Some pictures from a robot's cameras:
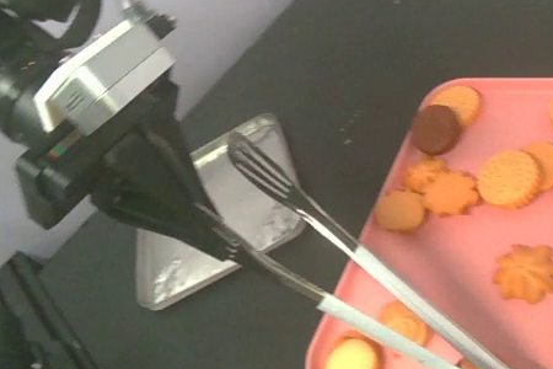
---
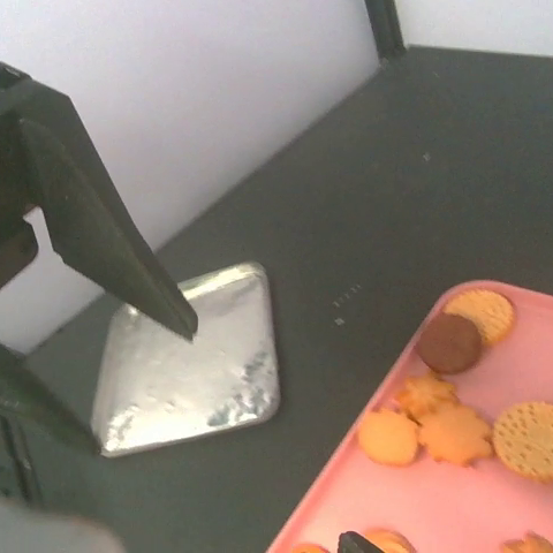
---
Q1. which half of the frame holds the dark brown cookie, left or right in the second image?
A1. right

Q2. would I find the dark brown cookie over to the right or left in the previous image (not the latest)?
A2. right

